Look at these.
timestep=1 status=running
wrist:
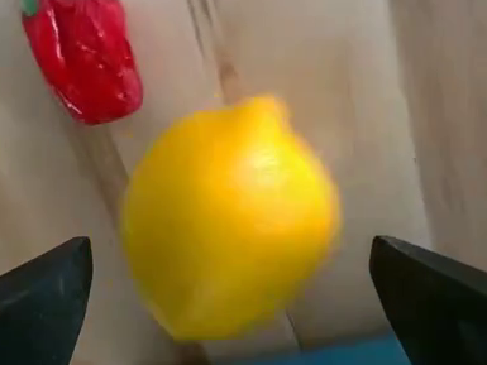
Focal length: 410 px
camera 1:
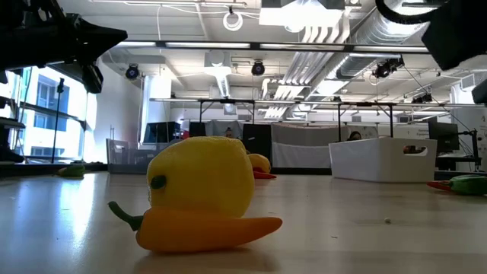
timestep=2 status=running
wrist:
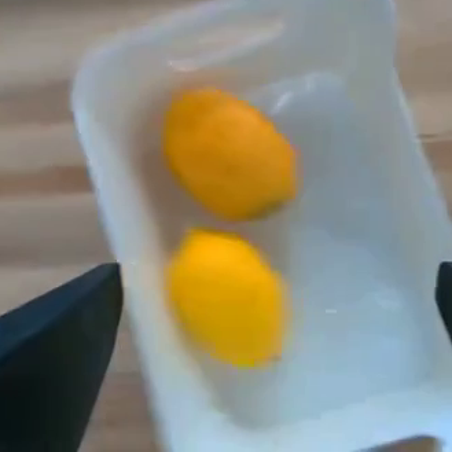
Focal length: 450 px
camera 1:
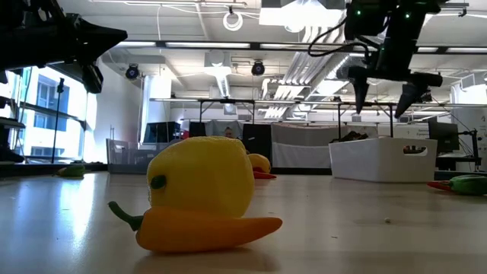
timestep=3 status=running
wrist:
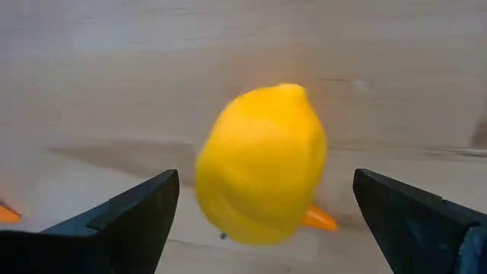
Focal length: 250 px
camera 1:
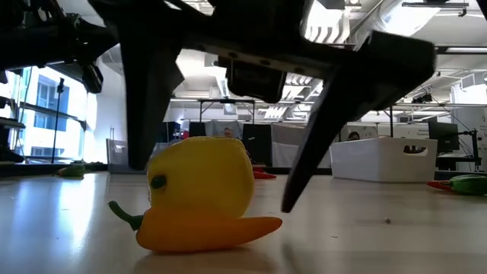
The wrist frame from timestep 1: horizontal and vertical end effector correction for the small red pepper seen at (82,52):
left: 0.04m and up: 0.05m
